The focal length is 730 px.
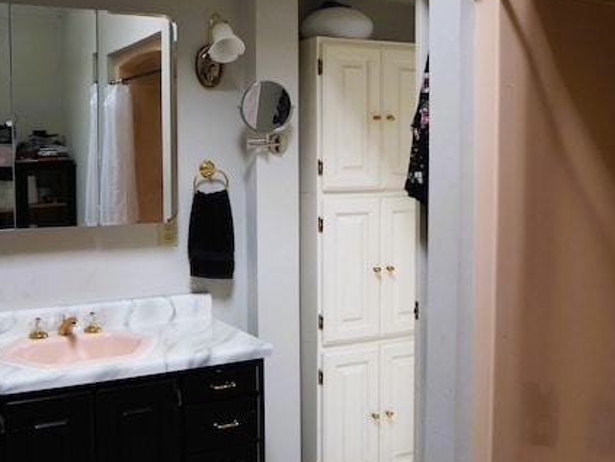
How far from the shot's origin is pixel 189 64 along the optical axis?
2963 millimetres

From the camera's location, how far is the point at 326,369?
3.22 metres

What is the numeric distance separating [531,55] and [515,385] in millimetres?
873

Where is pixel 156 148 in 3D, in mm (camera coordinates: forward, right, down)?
(2863, -604, -328)

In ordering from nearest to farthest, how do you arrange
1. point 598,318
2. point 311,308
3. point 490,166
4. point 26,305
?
point 490,166 < point 598,318 < point 26,305 < point 311,308

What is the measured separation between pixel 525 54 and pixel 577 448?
45.0 inches

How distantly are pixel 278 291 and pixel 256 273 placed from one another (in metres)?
0.13

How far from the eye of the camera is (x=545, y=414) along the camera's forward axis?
6.89ft

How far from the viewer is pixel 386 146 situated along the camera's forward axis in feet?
10.9

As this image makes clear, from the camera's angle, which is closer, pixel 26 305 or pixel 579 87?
pixel 579 87

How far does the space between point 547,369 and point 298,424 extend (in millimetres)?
1432

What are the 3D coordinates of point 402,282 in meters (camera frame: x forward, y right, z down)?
(3.41, 0.43, 0.24)

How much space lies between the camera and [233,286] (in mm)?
3141

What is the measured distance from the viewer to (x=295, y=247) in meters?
3.18

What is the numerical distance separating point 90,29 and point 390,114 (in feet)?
4.50

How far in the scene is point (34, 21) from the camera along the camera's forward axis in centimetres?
255

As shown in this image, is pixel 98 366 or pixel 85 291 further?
pixel 85 291

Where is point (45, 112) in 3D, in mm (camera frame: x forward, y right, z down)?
(2594, -959, -434)

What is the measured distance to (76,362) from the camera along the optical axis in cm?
260

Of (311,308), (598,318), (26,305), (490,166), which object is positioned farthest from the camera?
(311,308)

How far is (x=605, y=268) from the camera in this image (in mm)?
2250

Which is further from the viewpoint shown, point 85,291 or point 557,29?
point 85,291

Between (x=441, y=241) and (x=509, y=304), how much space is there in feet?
0.77
